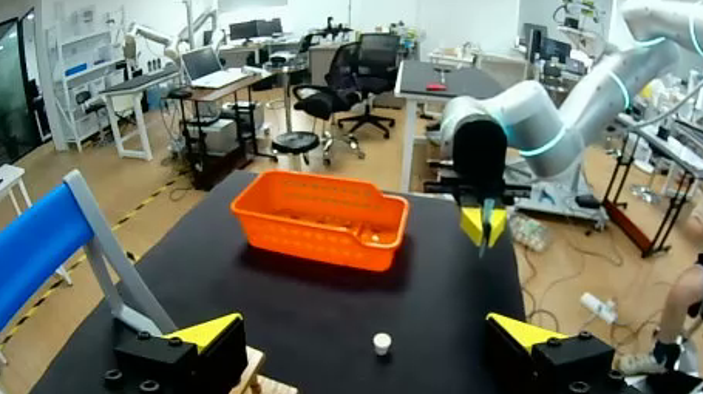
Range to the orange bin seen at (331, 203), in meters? Somewhere near 0.643 meters.
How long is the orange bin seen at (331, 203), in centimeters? Maybe 32.2 centimeters.
